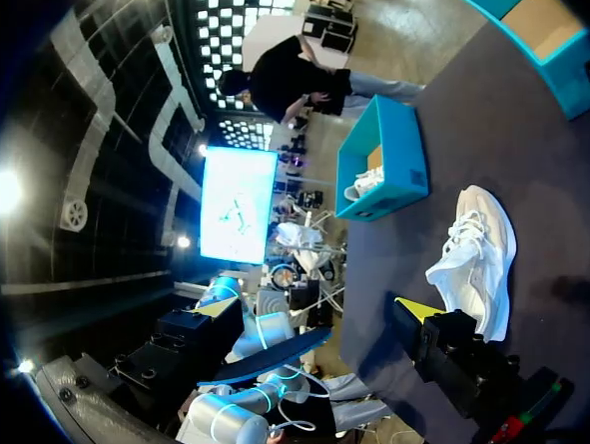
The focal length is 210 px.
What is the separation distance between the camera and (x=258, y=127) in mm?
6662

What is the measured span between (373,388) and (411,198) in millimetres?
644

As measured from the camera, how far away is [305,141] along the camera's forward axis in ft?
22.41

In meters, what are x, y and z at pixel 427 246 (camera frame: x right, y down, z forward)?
(0.324, 0.060, 0.440)

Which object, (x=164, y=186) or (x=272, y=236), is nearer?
(x=272, y=236)

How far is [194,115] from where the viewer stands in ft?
18.62

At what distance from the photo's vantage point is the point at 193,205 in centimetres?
629.1

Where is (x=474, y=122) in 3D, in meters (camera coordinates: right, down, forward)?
(0.372, -0.217, 0.285)

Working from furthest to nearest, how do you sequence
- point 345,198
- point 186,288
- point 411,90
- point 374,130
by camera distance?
1. point 186,288
2. point 411,90
3. point 345,198
4. point 374,130

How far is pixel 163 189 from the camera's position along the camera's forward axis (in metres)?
5.12

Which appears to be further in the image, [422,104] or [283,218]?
[283,218]

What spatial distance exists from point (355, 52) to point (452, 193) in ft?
16.08

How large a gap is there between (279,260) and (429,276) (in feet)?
10.98

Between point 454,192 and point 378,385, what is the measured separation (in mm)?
632

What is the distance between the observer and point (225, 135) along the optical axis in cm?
665.6

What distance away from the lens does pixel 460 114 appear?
0.32 metres

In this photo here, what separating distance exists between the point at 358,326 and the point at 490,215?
2.261 ft

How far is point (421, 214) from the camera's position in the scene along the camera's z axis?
1.566ft

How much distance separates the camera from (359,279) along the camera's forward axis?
812mm

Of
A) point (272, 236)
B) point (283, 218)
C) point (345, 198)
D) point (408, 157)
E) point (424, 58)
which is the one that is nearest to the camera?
point (408, 157)

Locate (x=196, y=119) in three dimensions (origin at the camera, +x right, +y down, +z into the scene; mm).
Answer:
(-3362, -3356, 5846)

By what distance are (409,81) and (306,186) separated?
14.654 feet

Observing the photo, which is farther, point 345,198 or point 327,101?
point 327,101
